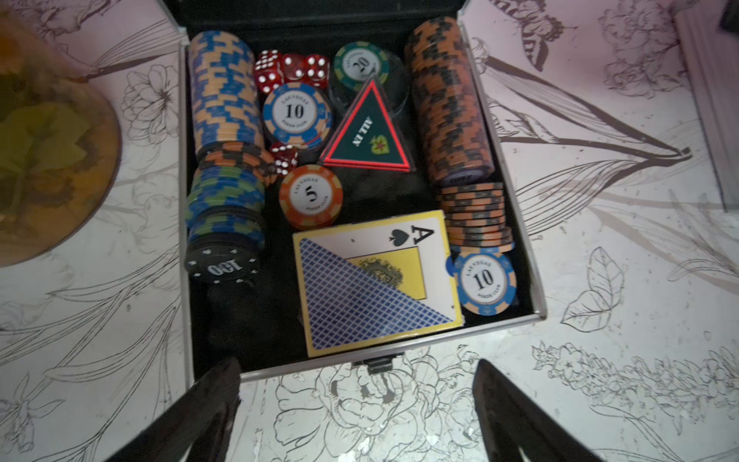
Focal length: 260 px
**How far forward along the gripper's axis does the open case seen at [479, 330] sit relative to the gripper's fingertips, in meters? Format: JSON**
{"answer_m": 0.046}

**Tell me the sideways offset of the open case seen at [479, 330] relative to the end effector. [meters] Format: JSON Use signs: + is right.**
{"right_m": 0.071}

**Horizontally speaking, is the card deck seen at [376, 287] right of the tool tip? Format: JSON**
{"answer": true}

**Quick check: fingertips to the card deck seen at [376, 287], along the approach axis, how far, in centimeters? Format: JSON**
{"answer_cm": 5.5}

